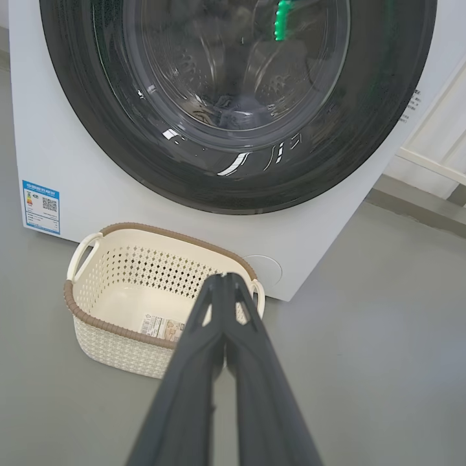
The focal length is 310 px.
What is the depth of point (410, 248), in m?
1.136
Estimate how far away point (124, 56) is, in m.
0.416
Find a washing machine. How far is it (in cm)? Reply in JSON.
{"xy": [217, 114], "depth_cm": 47.9}
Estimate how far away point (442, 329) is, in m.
0.825
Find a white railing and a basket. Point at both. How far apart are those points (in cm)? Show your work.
White railing: at (439, 162), depth ≈ 134.7 cm
Basket: at (131, 288), depth ≈ 59.1 cm
Difference in the image plane ≈ 116.4 cm
Depth difference = 134.7 - 59.1 = 75.6 cm
Straight-line distance = sqrt(difference in the image plane^2 + depth difference^2) = sqrt(116.4^2 + 75.6^2) = 138.8 cm
